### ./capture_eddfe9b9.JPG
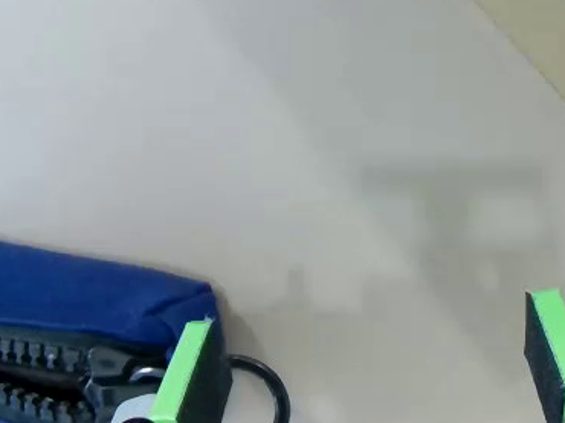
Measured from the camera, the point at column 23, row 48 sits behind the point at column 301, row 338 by 5.7 cm.
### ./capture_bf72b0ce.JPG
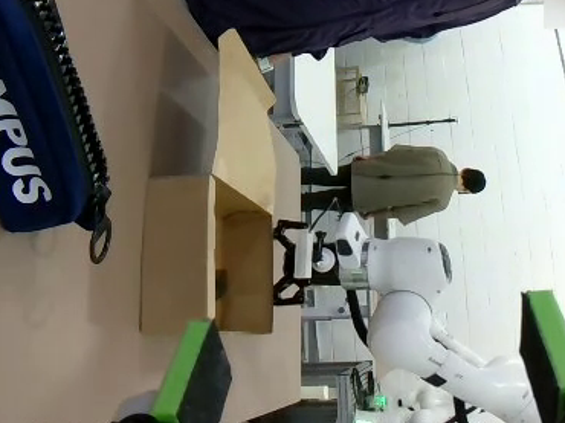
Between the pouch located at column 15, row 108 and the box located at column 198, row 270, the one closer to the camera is the pouch.
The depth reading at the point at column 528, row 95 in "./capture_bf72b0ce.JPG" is 412.8 cm.
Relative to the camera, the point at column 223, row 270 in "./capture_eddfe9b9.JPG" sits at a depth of 27.4 cm.
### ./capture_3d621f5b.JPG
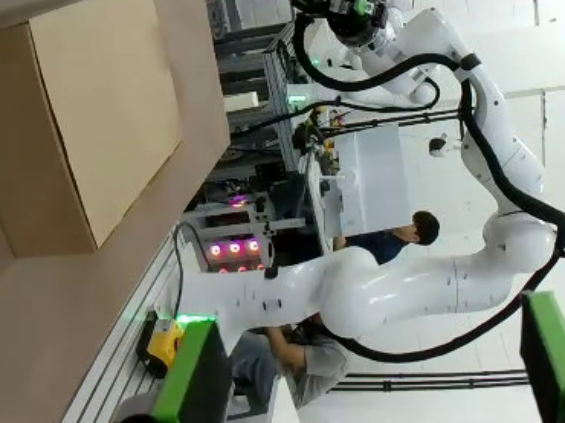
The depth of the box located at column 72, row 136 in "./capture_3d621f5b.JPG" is 39.1 cm.
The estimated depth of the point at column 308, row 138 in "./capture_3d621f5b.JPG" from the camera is 281.6 cm.
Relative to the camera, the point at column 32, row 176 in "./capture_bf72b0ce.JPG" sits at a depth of 38.9 cm.
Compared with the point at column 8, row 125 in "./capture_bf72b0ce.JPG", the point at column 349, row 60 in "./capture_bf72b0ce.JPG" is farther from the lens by 432.7 cm.
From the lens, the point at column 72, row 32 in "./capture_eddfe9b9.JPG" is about 30.7 cm away.
